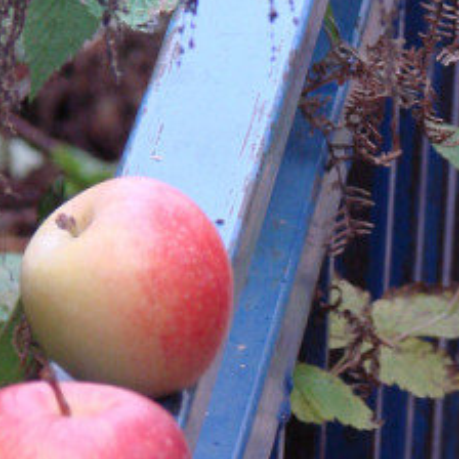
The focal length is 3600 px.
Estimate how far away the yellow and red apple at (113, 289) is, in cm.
177.7
